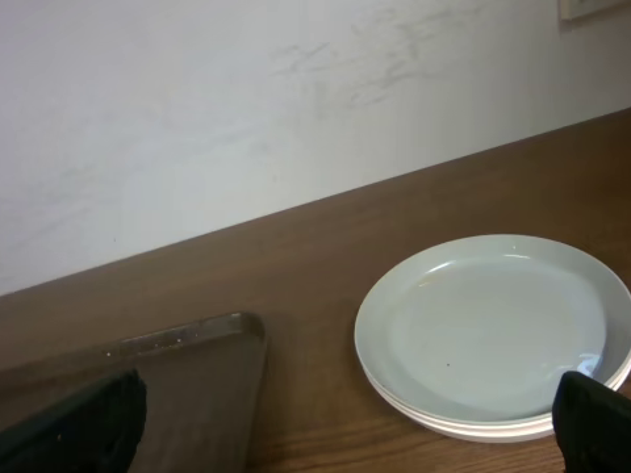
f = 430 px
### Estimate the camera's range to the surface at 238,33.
52.4cm

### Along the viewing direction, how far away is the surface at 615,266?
32.6cm

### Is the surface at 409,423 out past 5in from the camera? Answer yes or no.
Yes

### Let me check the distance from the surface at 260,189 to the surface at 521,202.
34.9cm

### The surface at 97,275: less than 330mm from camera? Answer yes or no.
No

